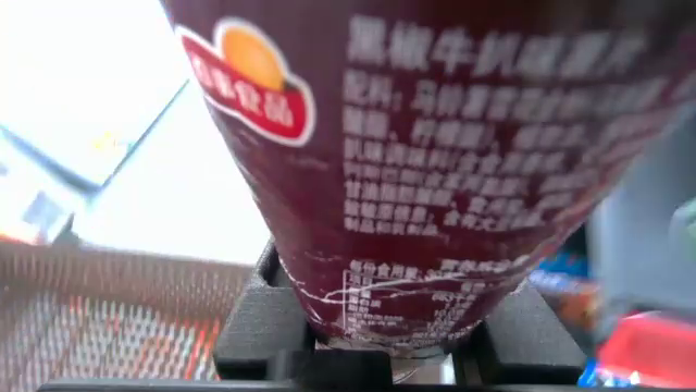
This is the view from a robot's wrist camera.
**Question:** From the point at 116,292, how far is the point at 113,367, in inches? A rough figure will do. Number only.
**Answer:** 3

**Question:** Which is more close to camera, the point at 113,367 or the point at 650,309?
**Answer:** point at 650,309

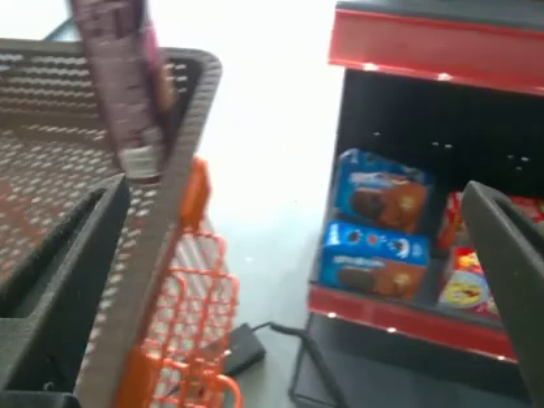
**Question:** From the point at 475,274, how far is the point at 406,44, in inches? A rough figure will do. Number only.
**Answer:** 14

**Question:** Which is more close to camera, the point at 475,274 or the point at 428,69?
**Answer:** point at 428,69

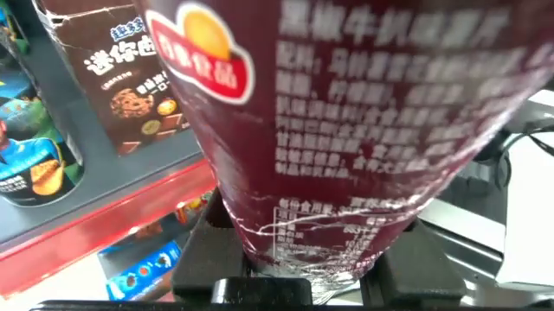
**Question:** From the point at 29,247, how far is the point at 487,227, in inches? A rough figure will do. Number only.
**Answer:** 22

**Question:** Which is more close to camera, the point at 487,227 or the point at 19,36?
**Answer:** point at 19,36

